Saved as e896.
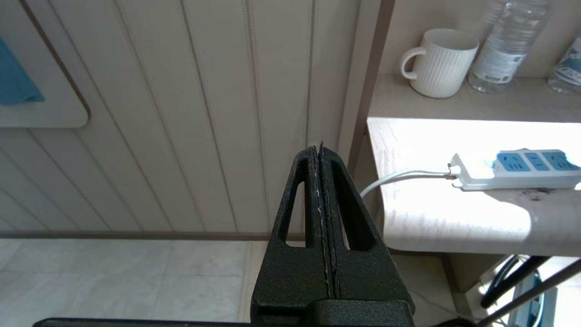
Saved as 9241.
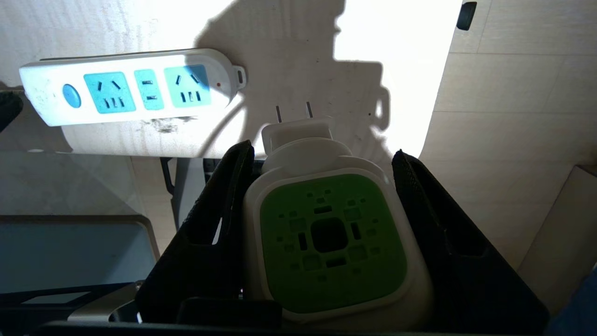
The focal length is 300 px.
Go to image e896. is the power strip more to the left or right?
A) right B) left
A) right
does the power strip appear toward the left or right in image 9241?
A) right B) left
B) left
